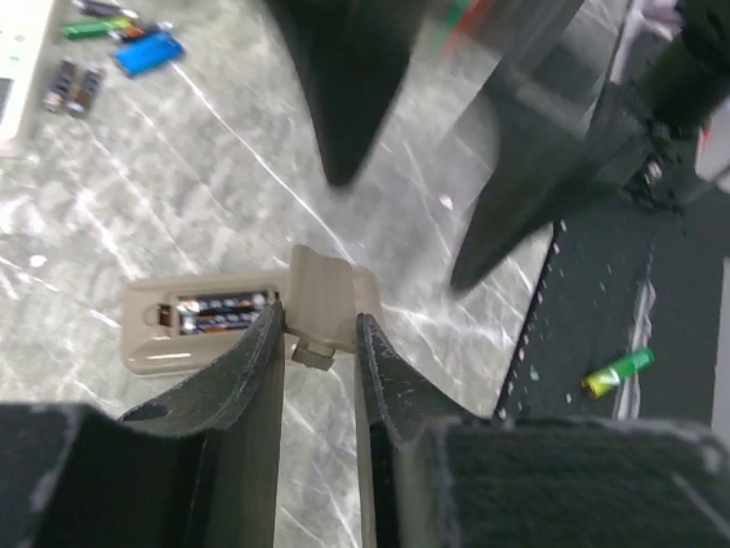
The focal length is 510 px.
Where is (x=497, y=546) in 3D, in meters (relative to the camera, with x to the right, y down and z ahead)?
(0.008, 0.017, 0.032)

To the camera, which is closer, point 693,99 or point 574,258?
point 574,258

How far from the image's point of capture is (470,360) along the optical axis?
288 mm

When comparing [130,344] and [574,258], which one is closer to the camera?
[130,344]

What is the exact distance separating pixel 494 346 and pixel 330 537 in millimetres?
135

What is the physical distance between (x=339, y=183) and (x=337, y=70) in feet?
0.203

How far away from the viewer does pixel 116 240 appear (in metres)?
0.276

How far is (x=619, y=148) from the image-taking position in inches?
15.11

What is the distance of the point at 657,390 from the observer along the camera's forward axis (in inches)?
11.75

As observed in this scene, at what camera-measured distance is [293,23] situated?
0.164 metres

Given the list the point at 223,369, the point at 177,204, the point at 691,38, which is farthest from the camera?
the point at 691,38

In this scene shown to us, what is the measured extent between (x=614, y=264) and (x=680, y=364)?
7.1cm

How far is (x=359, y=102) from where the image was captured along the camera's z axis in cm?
20.8

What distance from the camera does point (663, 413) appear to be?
0.959 ft

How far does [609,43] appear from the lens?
0.457 meters

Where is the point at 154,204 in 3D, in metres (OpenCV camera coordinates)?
(-0.124, -0.041, 0.291)

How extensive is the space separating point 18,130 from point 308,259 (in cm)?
22.2

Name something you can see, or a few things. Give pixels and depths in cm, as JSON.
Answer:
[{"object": "green battery", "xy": [619, 370], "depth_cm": 29.0}, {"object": "beige battery cover", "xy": [320, 295], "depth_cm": 15.8}, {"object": "remote control", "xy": [178, 329], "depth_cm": 24.0}]
